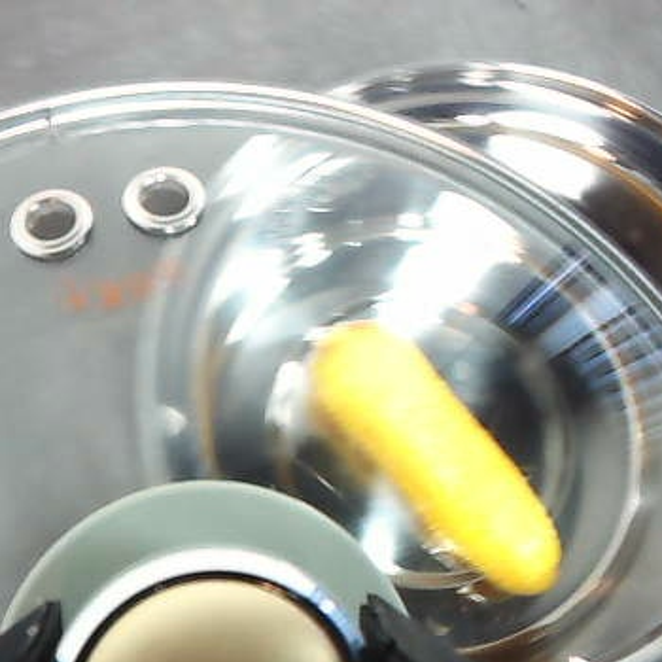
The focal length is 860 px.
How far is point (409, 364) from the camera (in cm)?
31.5
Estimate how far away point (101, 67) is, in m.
0.473
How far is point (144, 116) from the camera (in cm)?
20.2
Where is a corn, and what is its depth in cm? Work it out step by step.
Position in the image: (383, 401)
Edges: (327, 336), (541, 591)
Apparent span = sqrt((541 - 327)**2 + (591 - 336)**2) = 333 px
Actual span ~ 12.5 cm
Depth = focal length * actual span / apparent span = 860 * 12.5 / 333 = 32.3 cm
